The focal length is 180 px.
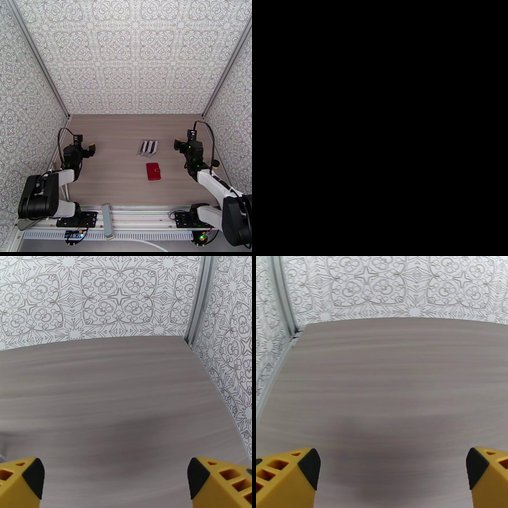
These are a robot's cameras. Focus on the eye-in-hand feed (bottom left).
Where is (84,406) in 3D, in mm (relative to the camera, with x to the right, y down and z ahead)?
(-74, 44, 302)

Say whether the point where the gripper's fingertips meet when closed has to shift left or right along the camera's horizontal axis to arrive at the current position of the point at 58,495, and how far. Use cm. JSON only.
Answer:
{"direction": "left", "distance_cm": 9.1}

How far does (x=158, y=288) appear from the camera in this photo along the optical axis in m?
0.405

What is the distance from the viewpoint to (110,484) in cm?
21.2

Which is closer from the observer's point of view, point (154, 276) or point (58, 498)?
point (58, 498)

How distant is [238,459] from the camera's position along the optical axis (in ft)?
0.780

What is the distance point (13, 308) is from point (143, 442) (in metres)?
0.439

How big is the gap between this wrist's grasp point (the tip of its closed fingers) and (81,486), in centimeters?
16.2

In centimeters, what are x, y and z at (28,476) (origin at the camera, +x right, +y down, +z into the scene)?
(-5.0, 4.9, 6.9)

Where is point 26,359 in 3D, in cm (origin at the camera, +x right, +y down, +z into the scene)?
(-24.7, -5.7, 38.0)

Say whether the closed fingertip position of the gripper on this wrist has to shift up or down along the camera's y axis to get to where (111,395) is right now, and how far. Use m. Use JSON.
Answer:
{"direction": "up", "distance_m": 0.025}

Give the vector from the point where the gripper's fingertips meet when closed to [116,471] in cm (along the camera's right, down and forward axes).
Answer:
(-1.2, 7.9, 13.8)

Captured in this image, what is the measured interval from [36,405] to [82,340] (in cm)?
21.8

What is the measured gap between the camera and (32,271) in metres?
0.299

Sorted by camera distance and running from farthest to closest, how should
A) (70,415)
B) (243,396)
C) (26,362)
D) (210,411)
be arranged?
(26,362) > (243,396) > (210,411) > (70,415)

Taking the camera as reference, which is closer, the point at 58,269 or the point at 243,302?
the point at 243,302

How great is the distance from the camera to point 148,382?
13.96 inches

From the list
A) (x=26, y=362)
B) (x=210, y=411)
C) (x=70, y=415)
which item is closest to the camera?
(x=70, y=415)

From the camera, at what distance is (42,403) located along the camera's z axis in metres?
0.298

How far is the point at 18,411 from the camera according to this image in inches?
10.96

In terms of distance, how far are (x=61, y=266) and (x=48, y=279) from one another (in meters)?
0.045

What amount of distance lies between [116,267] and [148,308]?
147 millimetres

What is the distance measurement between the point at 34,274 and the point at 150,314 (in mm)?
328

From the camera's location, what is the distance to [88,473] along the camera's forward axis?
0.220 meters

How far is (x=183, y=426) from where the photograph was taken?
28.6 cm
